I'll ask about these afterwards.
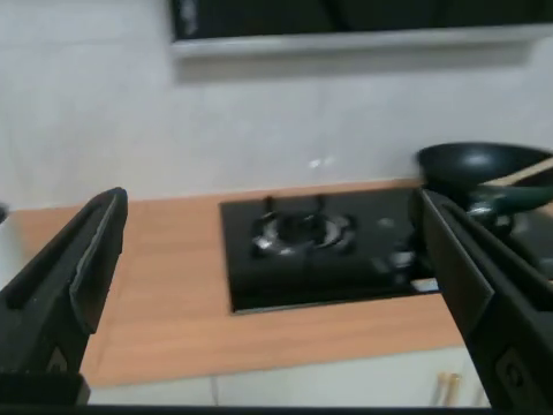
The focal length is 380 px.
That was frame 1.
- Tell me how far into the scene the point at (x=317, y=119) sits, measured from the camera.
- It's about 39 inches away.
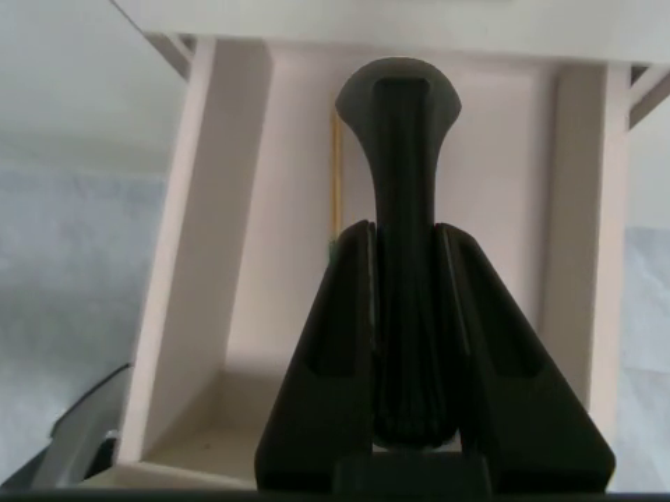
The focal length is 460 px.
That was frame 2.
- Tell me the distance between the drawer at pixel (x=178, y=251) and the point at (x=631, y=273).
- Around 31 inches.
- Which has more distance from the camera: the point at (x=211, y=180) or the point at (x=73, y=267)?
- The point at (x=73, y=267) is further away.
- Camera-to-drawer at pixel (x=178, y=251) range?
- 16 inches.
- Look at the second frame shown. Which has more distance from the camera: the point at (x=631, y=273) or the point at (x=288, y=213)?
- Probably the point at (x=631, y=273).
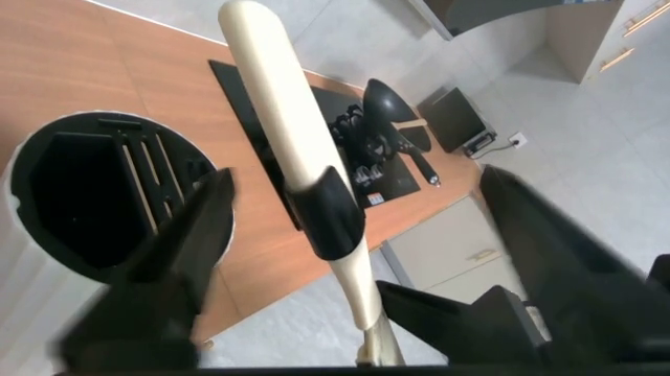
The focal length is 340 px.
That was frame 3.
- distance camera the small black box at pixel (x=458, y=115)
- Depth: 70 inches.
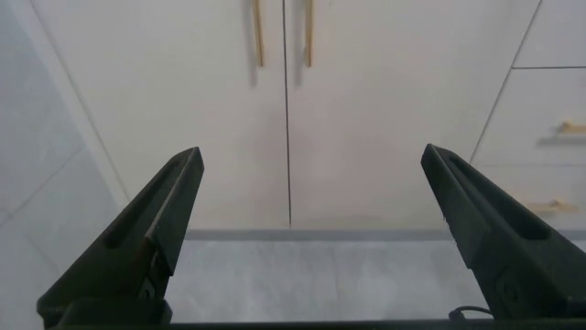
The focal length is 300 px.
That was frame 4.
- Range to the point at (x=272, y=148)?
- Maybe 25 inches.
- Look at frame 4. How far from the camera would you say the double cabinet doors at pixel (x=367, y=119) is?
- Estimated at 23 inches.
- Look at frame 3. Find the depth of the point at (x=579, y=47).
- Roughly 56 inches from the viewpoint.
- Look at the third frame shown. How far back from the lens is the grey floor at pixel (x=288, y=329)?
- Estimated at 58 inches.
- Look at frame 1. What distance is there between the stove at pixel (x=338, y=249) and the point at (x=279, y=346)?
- 11 inches
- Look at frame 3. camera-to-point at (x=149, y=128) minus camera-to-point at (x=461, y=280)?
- Estimated -71 inches.
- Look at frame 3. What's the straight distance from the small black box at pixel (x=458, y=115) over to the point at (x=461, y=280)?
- Straight line: 39 inches.
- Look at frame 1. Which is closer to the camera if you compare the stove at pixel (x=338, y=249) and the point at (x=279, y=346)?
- The point at (x=279, y=346) sits closer.
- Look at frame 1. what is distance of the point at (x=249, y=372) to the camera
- Roughly 20 inches.
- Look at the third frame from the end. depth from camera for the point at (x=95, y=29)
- Roughly 13 inches.
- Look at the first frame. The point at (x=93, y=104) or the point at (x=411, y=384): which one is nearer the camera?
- The point at (x=411, y=384) is nearer the lens.
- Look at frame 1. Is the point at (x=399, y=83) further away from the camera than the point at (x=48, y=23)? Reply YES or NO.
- YES
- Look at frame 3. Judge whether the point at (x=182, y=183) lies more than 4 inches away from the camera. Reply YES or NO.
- YES
